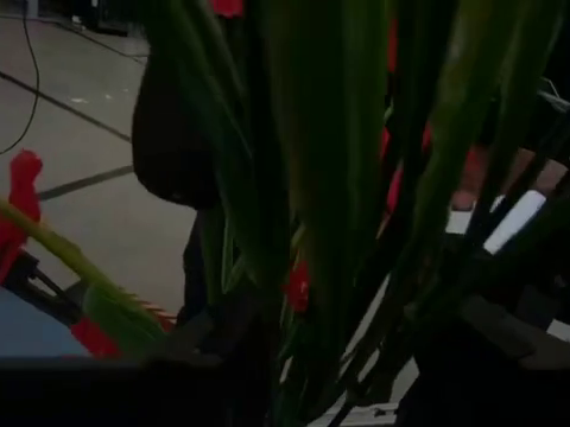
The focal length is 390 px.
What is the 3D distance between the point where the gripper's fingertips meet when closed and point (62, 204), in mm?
2189

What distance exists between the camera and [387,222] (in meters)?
0.076

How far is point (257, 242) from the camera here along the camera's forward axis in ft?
0.280

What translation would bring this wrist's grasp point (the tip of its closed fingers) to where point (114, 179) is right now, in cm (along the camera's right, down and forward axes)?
(-100.8, -21.7, 220.4)

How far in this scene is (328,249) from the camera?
0.247 feet

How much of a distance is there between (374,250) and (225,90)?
1.69 inches

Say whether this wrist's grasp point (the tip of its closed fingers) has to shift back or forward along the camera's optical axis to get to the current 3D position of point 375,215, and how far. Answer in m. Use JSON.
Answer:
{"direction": "back", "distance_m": 0.035}

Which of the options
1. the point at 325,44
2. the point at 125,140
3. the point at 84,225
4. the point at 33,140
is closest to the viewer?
the point at 325,44

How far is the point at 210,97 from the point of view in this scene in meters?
0.074

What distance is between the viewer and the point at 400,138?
69mm

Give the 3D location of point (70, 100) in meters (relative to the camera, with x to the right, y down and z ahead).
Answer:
(-1.627, -0.863, 3.035)

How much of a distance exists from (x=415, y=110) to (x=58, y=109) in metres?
3.300

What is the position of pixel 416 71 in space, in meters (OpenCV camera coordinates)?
(0.022, -0.024, 0.064)

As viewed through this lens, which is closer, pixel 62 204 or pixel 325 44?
pixel 325 44

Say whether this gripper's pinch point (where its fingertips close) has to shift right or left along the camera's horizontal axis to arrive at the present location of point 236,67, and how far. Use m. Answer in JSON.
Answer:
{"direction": "left", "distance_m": 0.027}

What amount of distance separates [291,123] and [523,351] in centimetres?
5.2

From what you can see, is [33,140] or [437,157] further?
[33,140]

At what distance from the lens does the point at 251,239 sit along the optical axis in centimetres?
8.5

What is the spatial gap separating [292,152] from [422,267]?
3.7 cm

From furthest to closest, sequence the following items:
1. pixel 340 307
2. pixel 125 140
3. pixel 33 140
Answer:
1. pixel 125 140
2. pixel 33 140
3. pixel 340 307

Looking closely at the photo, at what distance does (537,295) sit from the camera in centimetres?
17.1

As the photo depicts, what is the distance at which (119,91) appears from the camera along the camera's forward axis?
349.0 cm

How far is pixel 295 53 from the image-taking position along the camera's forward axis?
6.0 cm

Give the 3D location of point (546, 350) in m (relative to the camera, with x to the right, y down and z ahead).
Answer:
(0.042, 0.022, 0.058)

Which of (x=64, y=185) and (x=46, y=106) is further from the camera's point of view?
(x=46, y=106)
